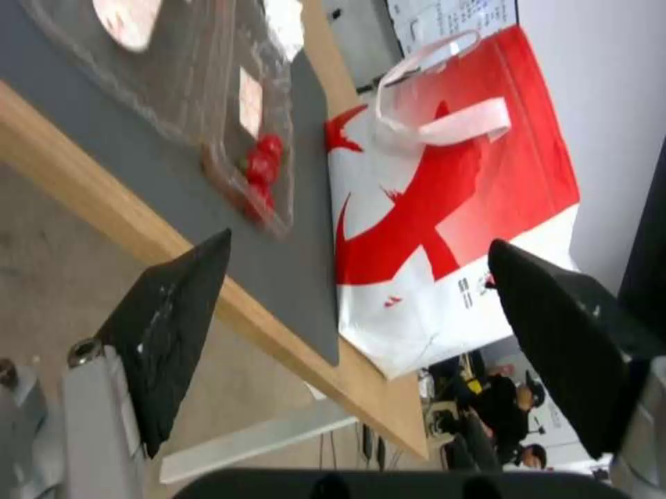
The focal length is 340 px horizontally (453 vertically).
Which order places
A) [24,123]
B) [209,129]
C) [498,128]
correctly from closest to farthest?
[24,123] → [209,129] → [498,128]

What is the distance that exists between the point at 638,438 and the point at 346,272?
355mm

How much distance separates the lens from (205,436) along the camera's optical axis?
1.118m

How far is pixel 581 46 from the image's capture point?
9.406 ft

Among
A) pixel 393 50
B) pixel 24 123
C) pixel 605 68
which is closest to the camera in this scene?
pixel 24 123

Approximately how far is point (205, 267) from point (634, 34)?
381.5cm

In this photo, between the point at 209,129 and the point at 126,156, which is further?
the point at 209,129

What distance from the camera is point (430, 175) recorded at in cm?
37.8

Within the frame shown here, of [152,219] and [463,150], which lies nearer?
[152,219]

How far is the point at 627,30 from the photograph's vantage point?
8.953ft

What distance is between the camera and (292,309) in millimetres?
336

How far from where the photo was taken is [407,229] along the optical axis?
388mm

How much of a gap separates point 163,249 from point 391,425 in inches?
17.19

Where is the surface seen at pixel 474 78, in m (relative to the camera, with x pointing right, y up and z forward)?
(0.156, 0.143, 0.371)

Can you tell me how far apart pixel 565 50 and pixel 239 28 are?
3.477 m

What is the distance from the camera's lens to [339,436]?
2.019 m

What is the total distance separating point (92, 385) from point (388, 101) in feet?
1.352

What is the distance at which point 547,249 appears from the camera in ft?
1.175

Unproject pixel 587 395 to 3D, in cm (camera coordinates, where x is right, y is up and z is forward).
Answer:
(6.4, -2.7, 8.5)

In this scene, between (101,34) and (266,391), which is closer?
(101,34)

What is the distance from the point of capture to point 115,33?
20.6 centimetres

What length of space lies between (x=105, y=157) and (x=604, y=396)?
0.230m

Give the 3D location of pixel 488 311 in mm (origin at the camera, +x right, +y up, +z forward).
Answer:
(197, -57, 424)
